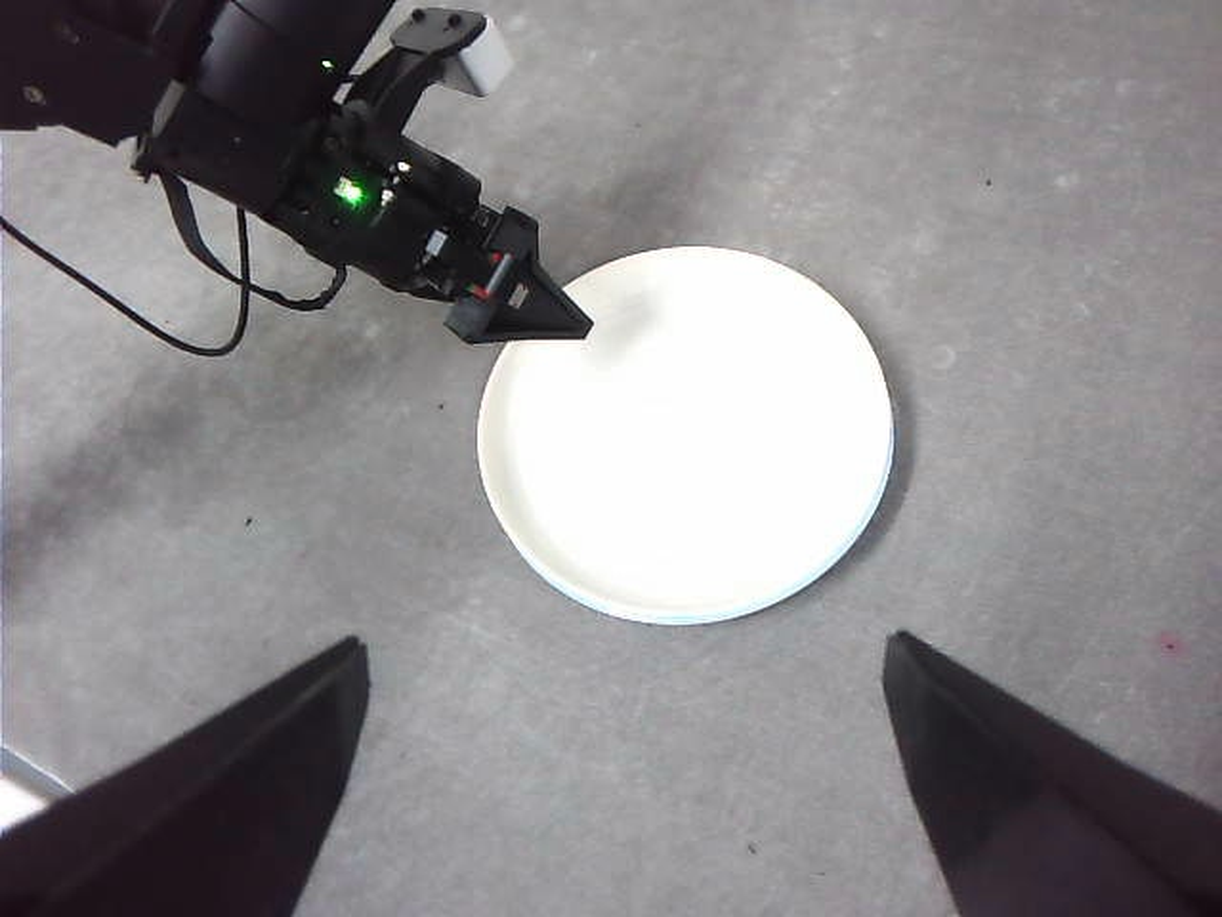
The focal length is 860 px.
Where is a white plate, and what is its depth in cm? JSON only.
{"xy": [684, 459], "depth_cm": 44.1}
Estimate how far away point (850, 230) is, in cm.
50.1
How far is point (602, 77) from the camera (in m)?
0.607
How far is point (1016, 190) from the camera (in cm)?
49.2
